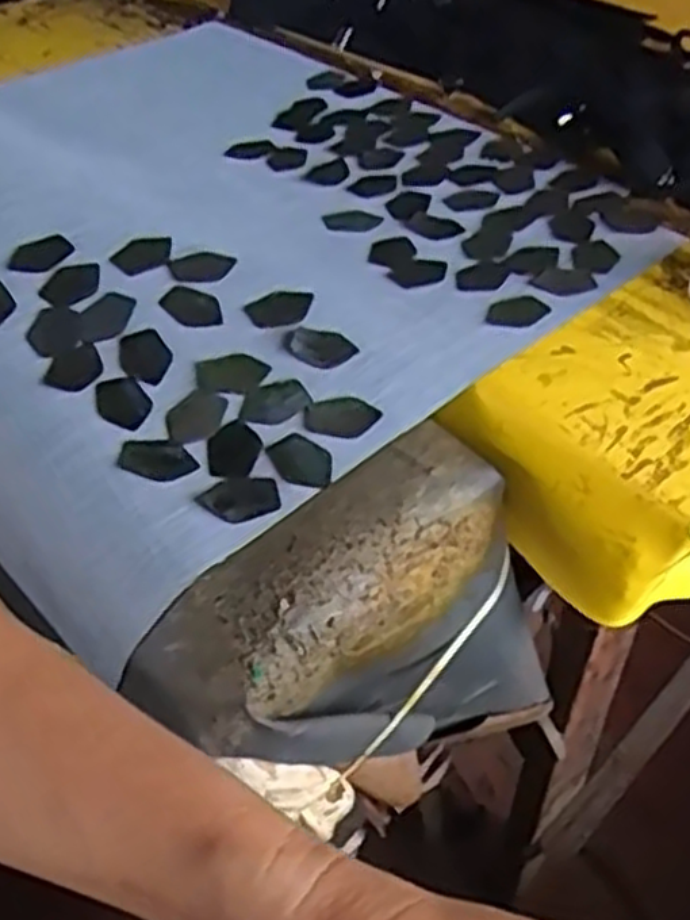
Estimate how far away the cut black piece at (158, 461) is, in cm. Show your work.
Edge pixels: (116, 463), (199, 463)
True size ≈ 5.9 cm
Size in pixels = 199 - 116 = 83 px
Focal length ≈ 950 px
Distance = focal length * true size / size in pixels = 950 * 5.9 / 83 = 67.5 cm
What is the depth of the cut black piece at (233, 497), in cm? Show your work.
Edge pixels: (199, 506), (276, 482)
True size ≈ 5.5 cm
Size in pixels = sqrt((276 - 199)^2 + (506 - 482)^2) = 81 px
Distance = focal length * true size / size in pixels = 950 * 5.5 / 81 = 64.5 cm
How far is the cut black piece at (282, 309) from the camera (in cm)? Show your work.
Edge pixels: (243, 309), (313, 300)
True size ≈ 5.7 cm
Size in pixels = sqrt((313 - 243)^2 + (309 - 300)^2) = 71 px
Distance = focal length * true size / size in pixels = 950 * 5.7 / 71 = 76.3 cm
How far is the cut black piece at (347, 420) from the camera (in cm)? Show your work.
Edge pixels: (303, 415), (382, 415)
True size ≈ 5.8 cm
Size in pixels = 382 - 303 = 79 px
Distance = focal length * true size / size in pixels = 950 * 5.8 / 79 = 69.7 cm
